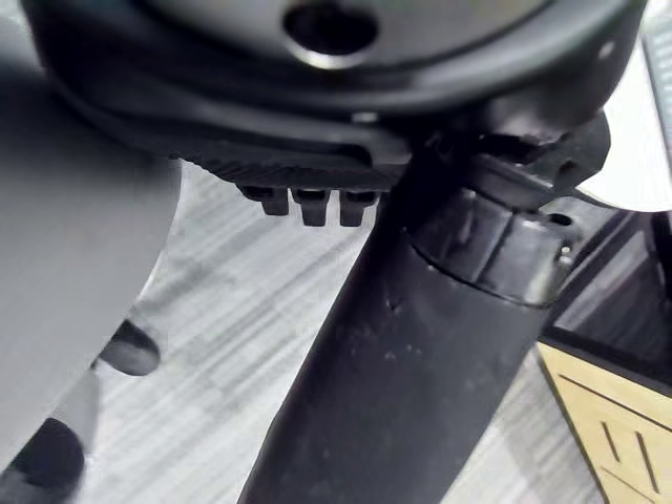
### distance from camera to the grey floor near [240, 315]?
I'd say 25.1 inches.

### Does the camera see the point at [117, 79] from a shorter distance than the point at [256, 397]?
yes

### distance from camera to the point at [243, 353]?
Maybe 25.8 inches.

